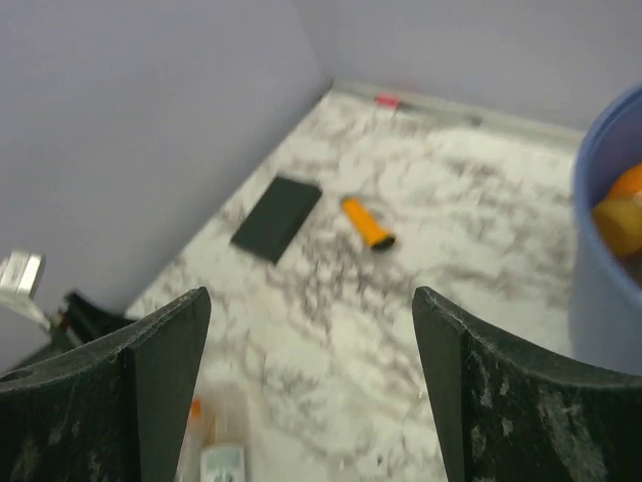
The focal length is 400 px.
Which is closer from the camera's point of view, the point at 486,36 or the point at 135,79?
the point at 486,36

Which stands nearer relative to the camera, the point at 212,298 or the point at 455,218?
the point at 455,218

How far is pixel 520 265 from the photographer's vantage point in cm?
51.3

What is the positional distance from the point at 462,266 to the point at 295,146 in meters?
0.426

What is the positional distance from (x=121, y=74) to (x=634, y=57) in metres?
0.699

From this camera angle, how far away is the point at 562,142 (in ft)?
1.930

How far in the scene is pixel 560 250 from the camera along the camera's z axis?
504mm

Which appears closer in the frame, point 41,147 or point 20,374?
point 20,374

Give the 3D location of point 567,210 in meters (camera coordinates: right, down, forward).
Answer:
(0.331, -0.041, 0.529)

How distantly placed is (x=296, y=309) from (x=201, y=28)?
0.498 metres

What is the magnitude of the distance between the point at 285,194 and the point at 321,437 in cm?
39.4

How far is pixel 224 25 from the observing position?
2.301ft

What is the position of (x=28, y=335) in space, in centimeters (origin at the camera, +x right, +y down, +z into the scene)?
(-50.2, 16.1, 68.2)

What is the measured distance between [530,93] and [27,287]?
673 mm

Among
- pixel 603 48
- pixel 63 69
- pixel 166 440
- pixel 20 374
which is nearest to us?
pixel 20 374

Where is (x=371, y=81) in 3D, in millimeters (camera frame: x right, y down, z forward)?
(104, -327, 820)

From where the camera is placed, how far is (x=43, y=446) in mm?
63

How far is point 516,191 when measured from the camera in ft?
1.876

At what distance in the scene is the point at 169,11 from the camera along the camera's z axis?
24.87 inches

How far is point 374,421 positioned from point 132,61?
62.9 cm

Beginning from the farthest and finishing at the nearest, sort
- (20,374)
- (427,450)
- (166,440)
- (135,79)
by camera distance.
1. (135,79)
2. (427,450)
3. (166,440)
4. (20,374)

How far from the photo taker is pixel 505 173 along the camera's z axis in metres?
0.595

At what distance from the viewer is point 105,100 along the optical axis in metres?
0.620
